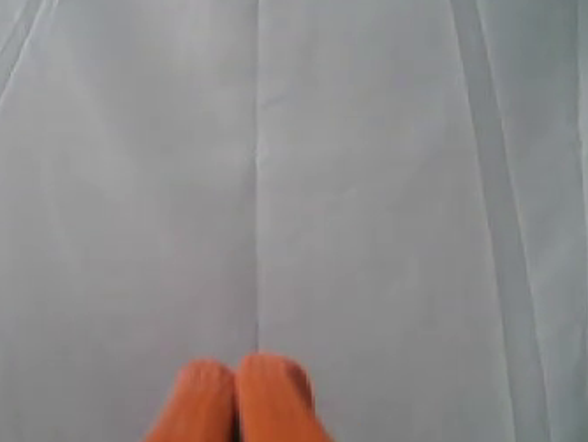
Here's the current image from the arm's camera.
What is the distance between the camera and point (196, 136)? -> 68.8 cm.
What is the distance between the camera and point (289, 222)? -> 69.6 cm.
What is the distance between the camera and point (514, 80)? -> 69.5 cm.
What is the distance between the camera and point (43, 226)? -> 68.9 cm.
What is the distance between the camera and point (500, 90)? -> 69.5 cm.
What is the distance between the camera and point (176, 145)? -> 68.8 cm.
